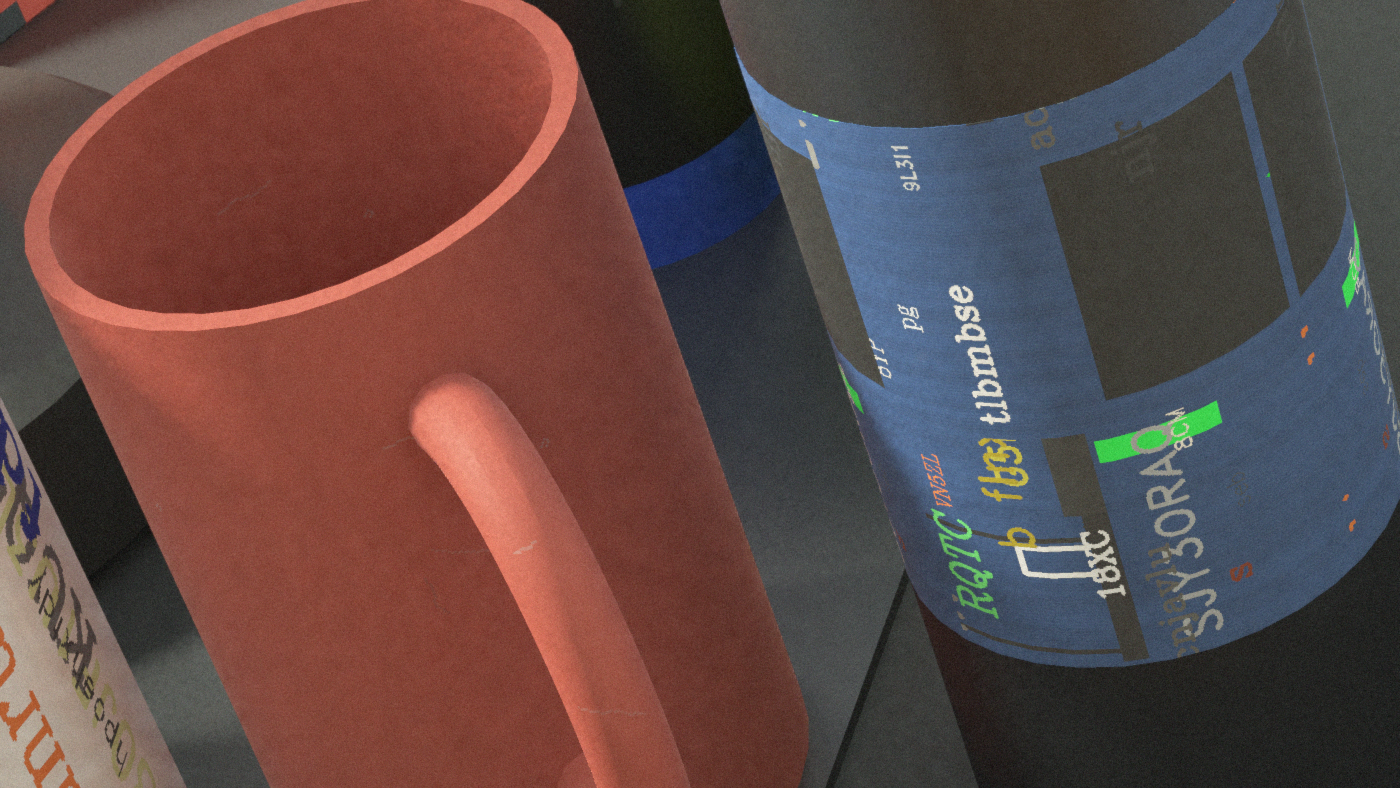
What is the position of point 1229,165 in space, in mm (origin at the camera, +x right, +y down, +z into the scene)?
(55, -24, 447)

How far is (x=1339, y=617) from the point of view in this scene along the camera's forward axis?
0.483 m

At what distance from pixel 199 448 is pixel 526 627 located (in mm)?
44

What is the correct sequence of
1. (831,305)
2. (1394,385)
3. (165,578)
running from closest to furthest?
(831,305), (1394,385), (165,578)

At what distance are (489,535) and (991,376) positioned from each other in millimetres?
56

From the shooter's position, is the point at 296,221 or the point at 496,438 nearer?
the point at 496,438

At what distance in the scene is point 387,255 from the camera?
1.764 feet

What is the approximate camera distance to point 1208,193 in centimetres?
44.6

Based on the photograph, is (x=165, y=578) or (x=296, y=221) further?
(x=165, y=578)

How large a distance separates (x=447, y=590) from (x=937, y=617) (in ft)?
0.186

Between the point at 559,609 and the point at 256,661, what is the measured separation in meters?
0.062

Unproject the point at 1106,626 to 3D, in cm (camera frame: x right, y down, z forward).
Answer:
(4.5, 2.6, 47.6)

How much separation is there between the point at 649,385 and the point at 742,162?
0.141 meters

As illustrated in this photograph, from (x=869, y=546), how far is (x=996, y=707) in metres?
0.078

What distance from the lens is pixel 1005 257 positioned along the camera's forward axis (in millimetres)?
446

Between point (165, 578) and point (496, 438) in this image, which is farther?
point (165, 578)

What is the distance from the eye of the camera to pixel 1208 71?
440 mm

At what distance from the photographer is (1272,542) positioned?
472 mm

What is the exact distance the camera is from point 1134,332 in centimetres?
45.2

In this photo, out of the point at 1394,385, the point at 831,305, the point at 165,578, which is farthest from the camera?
the point at 165,578

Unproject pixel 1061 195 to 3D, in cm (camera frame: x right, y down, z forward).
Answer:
(3.7, -2.0, 44.1)

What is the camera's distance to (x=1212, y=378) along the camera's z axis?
458 millimetres

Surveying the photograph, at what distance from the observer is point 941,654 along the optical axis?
1.648ft
